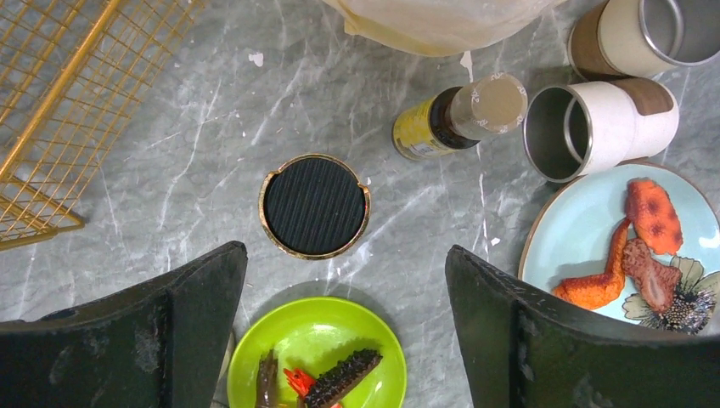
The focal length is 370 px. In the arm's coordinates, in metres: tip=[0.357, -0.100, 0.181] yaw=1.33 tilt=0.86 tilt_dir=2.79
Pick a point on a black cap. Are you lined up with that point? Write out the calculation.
Black cap: at (314, 206)
Where the gripper would land, going straight down: (344, 249)
Gap right in the image ≈ -0.013 m
Gap up in the image ≈ 0.018 m
Image right, in the arm's axes = (cos(yaw), sin(yaw)) = (cos(1.33), sin(1.33)) = (0.238, 0.971)
Image up, in the arm's axes = (-sin(yaw), cos(yaw)) = (-0.971, 0.238)
Move = gap right × image right + gap up × image up = -0.013 × (0.238, 0.971) + 0.018 × (-0.971, 0.238) = (-0.021, -0.008) m
Target = tip + move = (0.357, -0.100) + (-0.021, -0.008) = (0.336, -0.108) m
Distance to move = √((-0.021)² + (-0.008)²) = 0.022 m
Lined up (within 0.02 m)? 0.022 ≥ 0.02, so no
